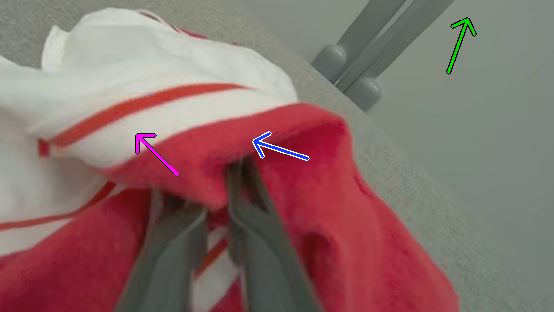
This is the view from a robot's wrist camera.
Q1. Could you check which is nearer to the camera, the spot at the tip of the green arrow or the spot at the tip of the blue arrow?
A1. spot at the tip of the blue arrow

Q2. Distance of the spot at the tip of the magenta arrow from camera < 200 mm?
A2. yes

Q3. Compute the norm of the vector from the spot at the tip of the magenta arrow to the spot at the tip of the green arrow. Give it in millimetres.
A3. 486

